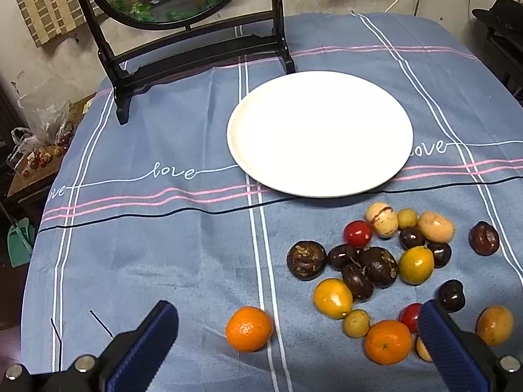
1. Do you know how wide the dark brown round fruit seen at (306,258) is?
42 millimetres
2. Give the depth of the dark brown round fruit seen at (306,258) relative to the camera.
306 millimetres
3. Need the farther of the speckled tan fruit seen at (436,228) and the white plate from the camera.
The white plate
